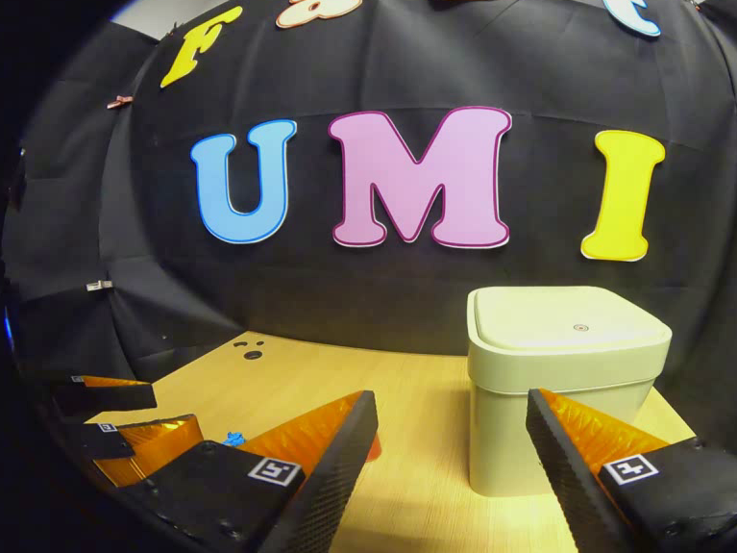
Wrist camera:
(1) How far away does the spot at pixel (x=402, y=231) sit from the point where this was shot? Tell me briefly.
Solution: About 600 millimeters from the camera.
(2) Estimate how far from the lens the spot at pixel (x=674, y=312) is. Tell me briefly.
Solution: Depth: 457 millimeters.
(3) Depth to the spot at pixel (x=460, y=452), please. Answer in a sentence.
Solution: It's about 416 millimeters away.
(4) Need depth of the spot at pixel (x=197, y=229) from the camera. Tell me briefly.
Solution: Estimated at 733 millimeters.
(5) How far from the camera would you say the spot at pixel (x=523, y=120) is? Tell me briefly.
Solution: Looks like 438 millimeters.
